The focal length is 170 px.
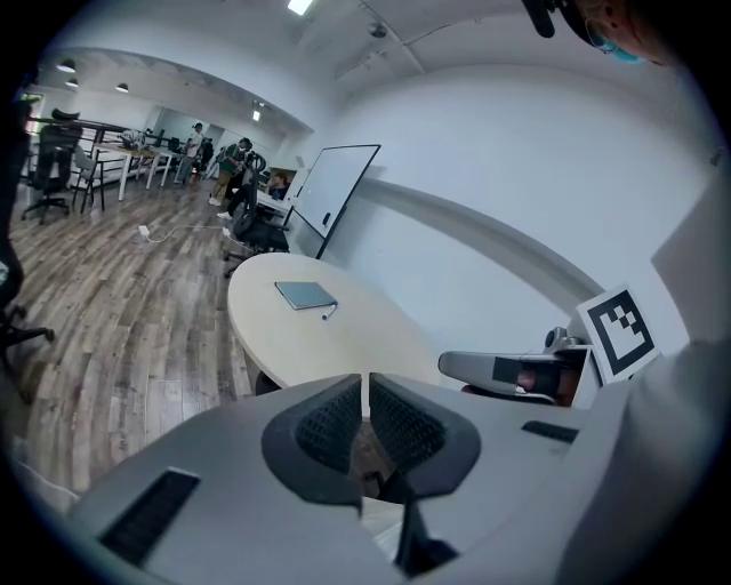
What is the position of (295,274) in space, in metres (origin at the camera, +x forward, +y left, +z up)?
(0.728, 0.306, 0.073)

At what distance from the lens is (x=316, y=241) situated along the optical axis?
2.144m

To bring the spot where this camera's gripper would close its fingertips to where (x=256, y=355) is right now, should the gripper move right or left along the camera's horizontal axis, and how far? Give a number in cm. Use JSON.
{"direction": "left", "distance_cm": 24.6}

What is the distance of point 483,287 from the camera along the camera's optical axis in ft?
2.792

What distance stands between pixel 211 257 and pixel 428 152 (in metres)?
2.565

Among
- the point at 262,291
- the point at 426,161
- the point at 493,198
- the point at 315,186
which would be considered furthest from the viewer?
the point at 315,186

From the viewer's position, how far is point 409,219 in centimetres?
125.2

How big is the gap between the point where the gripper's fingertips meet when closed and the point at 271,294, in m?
0.522

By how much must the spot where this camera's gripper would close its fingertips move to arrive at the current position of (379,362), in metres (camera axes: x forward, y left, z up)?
(0.423, -0.041, -0.177)

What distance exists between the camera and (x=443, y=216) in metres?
1.061

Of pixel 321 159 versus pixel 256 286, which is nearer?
pixel 256 286

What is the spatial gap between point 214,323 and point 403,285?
154.6 cm

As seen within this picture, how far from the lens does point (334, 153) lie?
1706 mm

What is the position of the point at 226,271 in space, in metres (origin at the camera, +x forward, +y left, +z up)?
(1.713, 1.623, 0.237)

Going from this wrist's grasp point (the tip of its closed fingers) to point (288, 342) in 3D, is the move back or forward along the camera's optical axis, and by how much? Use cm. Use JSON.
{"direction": "forward", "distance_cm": 30.0}

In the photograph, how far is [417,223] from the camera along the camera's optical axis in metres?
1.199

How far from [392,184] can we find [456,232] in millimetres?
675

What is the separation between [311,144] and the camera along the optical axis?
274.5cm

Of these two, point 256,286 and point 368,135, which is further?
point 368,135

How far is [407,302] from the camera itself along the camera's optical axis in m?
1.186

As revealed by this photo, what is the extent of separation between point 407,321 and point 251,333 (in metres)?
0.786

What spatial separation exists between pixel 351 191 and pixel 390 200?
0.348m

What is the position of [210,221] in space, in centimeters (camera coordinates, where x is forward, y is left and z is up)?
(242.4, 283.1, 129.7)

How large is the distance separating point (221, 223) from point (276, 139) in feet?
9.559

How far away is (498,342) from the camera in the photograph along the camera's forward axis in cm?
75.5

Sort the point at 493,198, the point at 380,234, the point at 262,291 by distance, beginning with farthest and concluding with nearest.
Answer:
the point at 380,234 → the point at 493,198 → the point at 262,291
